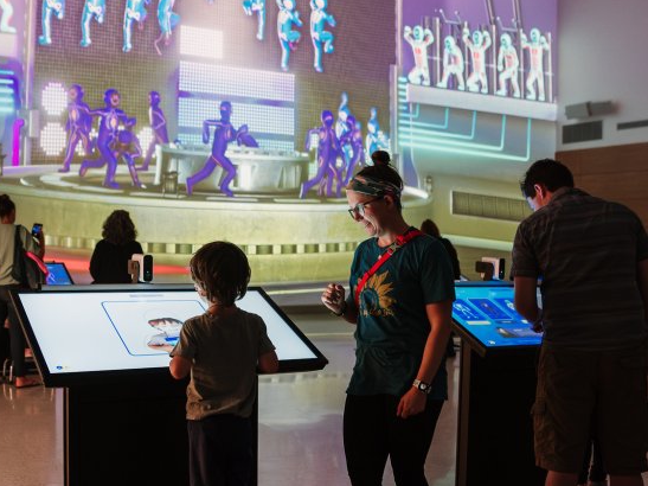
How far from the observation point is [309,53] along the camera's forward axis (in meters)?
14.4

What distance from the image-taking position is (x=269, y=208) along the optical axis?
13784 millimetres

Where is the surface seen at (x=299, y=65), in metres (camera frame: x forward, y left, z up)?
(14.35, 0.41, 2.84)

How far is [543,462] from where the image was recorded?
305cm

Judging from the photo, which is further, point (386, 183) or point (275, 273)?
point (275, 273)

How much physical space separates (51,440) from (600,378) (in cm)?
340

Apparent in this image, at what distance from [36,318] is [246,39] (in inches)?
455

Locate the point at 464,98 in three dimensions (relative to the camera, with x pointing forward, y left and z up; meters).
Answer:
(16.32, -2.55, 2.61)

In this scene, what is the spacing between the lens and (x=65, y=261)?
41.4 feet

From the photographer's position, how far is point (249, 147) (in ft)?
45.6

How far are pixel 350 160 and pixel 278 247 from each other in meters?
2.04

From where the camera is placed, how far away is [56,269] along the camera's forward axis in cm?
819

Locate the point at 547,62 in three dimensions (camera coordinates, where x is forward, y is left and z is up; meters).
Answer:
(17.67, -4.37, 3.53)

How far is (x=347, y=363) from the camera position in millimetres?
8739

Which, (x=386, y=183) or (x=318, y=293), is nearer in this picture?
(x=386, y=183)

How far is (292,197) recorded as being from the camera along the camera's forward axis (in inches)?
554

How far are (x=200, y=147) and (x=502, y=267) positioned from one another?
9.47 m

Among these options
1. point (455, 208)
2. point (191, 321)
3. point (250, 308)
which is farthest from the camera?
point (455, 208)

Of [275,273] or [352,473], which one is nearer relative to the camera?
[352,473]

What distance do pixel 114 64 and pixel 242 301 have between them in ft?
34.0

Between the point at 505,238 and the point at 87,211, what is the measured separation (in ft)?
26.1

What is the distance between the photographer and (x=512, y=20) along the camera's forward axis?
1706 cm

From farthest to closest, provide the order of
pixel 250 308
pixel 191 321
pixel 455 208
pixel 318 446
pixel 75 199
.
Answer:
1. pixel 455 208
2. pixel 75 199
3. pixel 318 446
4. pixel 250 308
5. pixel 191 321
